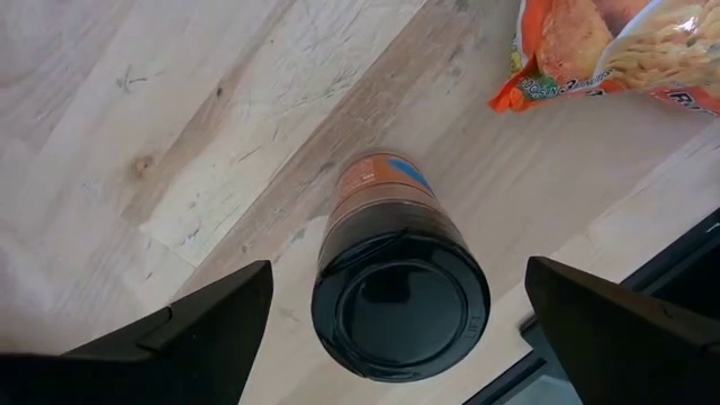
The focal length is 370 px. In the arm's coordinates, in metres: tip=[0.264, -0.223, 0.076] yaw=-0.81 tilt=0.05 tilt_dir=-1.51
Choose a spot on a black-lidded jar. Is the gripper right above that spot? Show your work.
Black-lidded jar: pixel (401, 293)
Going straight down, the gripper lands at: (396, 269)
Offset right in the image ≈ -0.002 m
Offset up in the image ≈ 0.008 m (measured parallel to the ground, though from here the point appears below the landing spot)
Image right, in the arm's axes = (cos(yaw), sin(yaw)) = (cos(-0.81), sin(-0.81)) = (0.689, -0.724)
Image up, in the arm's axes = (-sin(yaw), cos(yaw)) = (0.724, 0.689)
Move = offset right × image right + offset up × image up = -0.002 × (0.689, -0.724) + 0.008 × (0.724, 0.689) = (0.004, 0.007) m
Goal = tip + move = (0.264, -0.223) + (0.004, 0.007) = (0.268, -0.216) m
Length of the move = √(0.004² + 0.007²) = 0.008 m
Lined up (within 0.02 m)? 0.008 < 0.02, so yes
